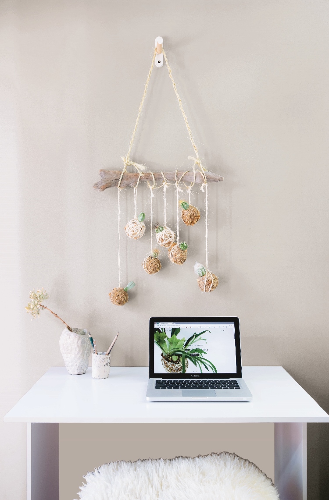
the laptop keyboard distance from viewpoint	5.1 feet.
point (244, 290) ↔ the moss ball with succulent at (205, 278) distance	0.6 feet.
Euclidean the white textured vase at (75, 350)–the laptop at (195, 360)	1.4 feet.
the moss ball with succulent at (205, 278) range from camera	5.7 feet.
